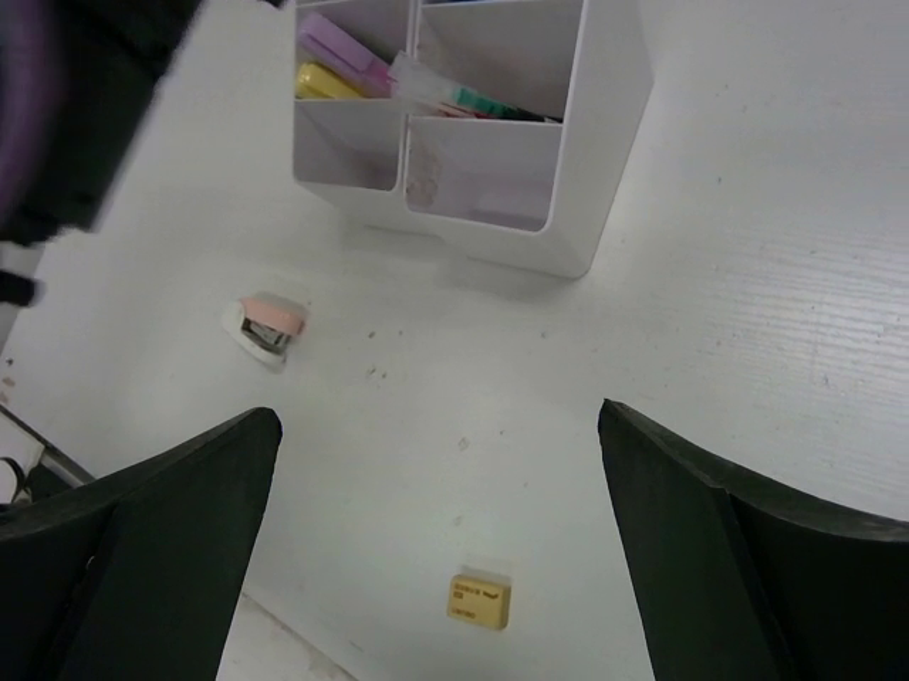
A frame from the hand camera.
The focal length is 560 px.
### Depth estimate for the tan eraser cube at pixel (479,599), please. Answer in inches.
I'd estimate 12.1 in.

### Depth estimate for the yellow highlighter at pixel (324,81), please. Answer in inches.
I'd estimate 13.7 in.

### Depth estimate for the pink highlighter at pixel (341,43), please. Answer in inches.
I'd estimate 13.1 in.

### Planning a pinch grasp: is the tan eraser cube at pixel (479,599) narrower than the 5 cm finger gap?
Yep

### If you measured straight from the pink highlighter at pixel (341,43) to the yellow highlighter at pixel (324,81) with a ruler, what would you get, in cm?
Roughly 2.6 cm.

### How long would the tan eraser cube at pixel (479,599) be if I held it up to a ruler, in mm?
Around 34 mm, longest side.

